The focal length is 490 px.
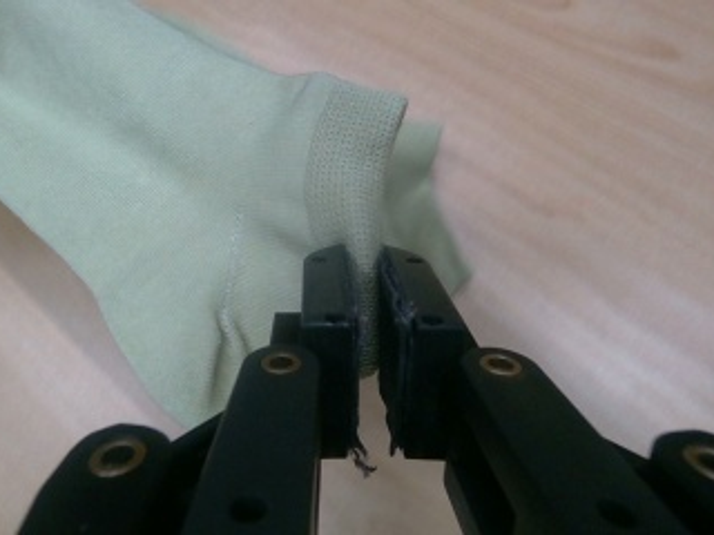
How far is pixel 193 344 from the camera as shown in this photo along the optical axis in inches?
5.22

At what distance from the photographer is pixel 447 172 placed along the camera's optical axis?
0.197 metres

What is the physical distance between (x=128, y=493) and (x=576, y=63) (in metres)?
0.231

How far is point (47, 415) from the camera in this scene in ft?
0.539

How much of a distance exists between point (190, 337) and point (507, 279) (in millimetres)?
115

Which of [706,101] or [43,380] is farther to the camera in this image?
[706,101]

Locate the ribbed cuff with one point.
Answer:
(349, 146)

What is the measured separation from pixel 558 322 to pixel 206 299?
0.403 ft

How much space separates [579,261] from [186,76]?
0.155 m

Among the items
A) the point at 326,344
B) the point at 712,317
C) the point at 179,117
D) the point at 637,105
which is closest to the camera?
the point at 326,344

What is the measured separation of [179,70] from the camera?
0.521ft

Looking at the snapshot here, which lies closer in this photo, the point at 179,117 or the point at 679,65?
the point at 179,117

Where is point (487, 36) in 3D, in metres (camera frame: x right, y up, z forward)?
(0.057, 0.102, 0.219)

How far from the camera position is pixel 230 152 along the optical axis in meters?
0.150

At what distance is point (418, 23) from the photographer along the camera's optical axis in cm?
22.1

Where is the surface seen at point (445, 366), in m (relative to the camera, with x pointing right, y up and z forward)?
(0.013, -0.015, 0.075)

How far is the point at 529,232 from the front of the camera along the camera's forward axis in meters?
0.190

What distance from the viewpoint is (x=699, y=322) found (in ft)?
0.593
